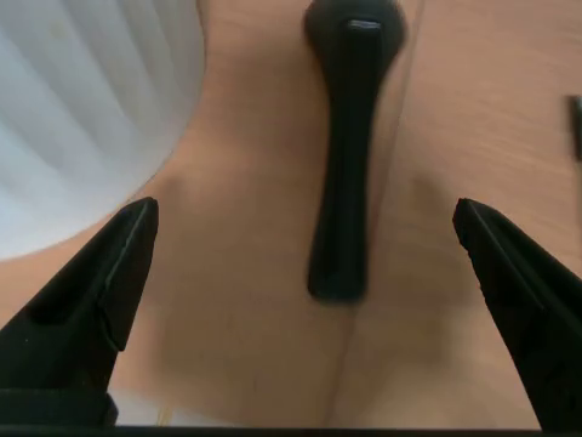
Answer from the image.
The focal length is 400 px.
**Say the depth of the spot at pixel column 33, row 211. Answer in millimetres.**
Somewhere near 145 mm.

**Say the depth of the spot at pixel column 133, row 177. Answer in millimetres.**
Somewhere near 176 mm.

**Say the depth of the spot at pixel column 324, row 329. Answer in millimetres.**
Somewhere near 174 mm.

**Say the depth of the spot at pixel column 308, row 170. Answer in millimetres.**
Somewhere near 199 mm.

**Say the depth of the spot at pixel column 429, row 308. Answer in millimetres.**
Somewhere near 180 mm.

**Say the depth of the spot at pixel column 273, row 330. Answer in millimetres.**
Somewhere near 173 mm.

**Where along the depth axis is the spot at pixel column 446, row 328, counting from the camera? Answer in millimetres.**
Approximately 178 mm.

